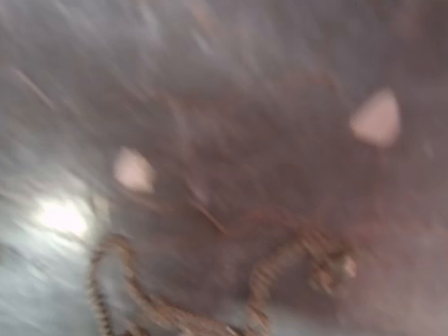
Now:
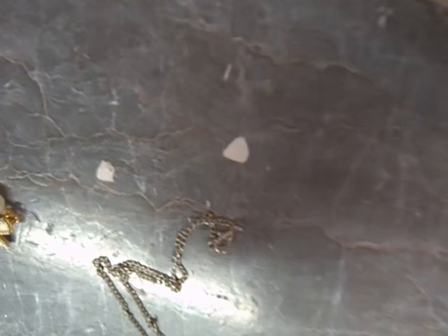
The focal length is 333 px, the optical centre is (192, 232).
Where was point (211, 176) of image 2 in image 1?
[324, 169]
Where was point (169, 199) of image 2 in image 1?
[247, 212]
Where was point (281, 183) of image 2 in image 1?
[447, 174]
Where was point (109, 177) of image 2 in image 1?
[141, 180]
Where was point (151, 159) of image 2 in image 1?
[218, 144]
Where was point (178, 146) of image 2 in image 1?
[270, 117]
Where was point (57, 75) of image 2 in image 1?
out of view
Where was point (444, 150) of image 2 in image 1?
out of view
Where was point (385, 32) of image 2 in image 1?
out of view
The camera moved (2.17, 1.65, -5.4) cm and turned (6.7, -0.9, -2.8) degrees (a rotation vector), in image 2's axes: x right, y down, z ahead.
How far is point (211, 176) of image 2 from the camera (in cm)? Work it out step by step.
In image 1: (324, 169)
Lens distortion: small
Without the rotation = (324, 169) rotated by (-6.7, 0.9, 2.8) degrees = (330, 215)
Disparity in x = 330 - 211 = 119 px
Pixels from centre = 330 - 192 = 138 px
Depth = (focal length * move right - pixels from centre * move ahead) / disparity = (333 * 2.17 - 138 * (-5.4)) / 119 = (722.61 - (-745.2)) / 119 = 1467.81 / 119 = 12.3 cm
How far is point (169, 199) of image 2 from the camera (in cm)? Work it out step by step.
In image 1: (247, 212)
Lens distortion: small
Without the rotation = (247, 212) rotated by (-6.7, 0.9, 2.8) degrees = (252, 254)
Disparity in x = 252 - 169 = 83 px
Pixels from centre = 252 - 192 = 60 px
Depth = (focal length * move right - pixels from centre * move ahead) / disparity = (333 * 2.17 - 60 * (-5.4)) / 83 = (722.61 - (-324)) / 83 = 1046.61 / 83 = 12.6 cm
